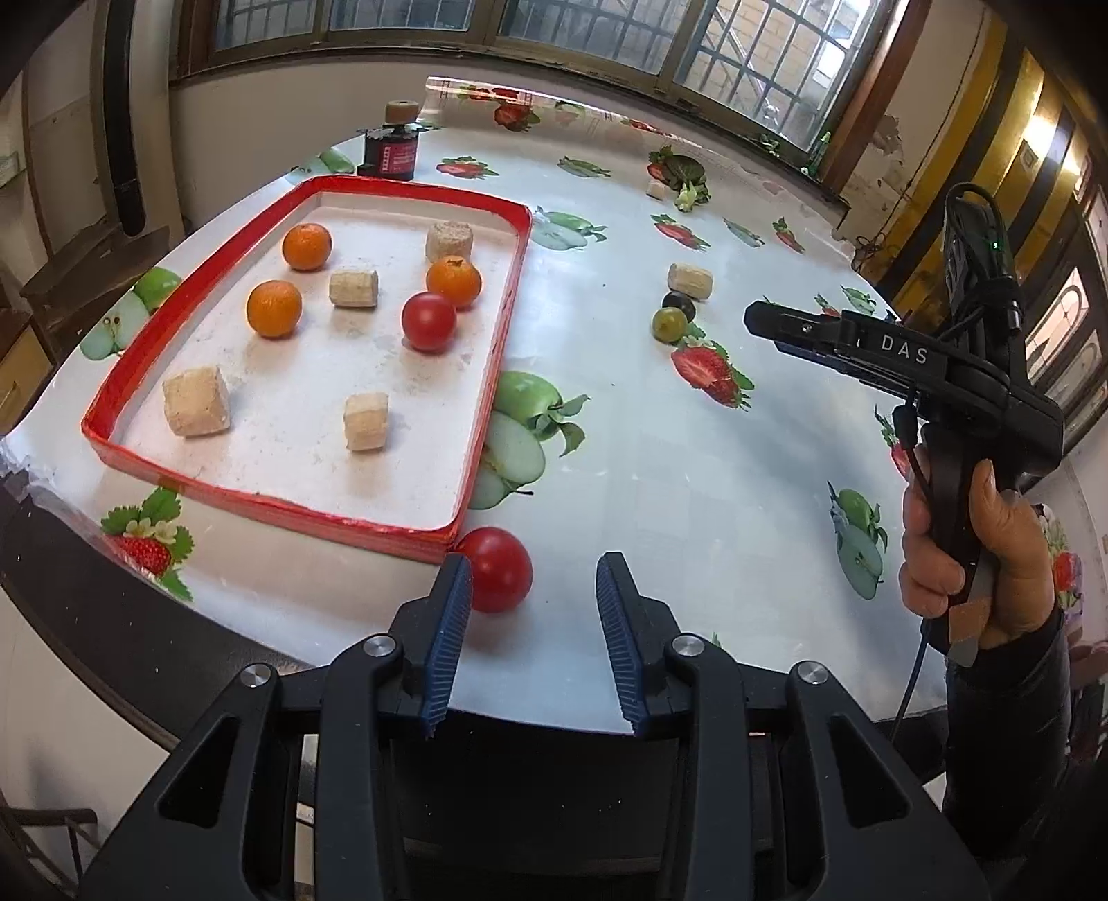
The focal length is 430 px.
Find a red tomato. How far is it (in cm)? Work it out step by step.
Location: (494, 552)
Endpoints: (483, 526), (509, 609)
Span in the image = √((509 − 483)² + (609 − 526)²) = 87 px
Real span ≈ 3.2 cm
Depth = focal length × real span ÷ span in the image = 430 × 3.2 ÷ 87 = 15.8 cm
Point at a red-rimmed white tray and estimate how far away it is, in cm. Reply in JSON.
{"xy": [282, 467], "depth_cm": 17.1}
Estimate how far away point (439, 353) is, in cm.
23.2
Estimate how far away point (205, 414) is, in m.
0.153
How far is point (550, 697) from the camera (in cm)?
14.7
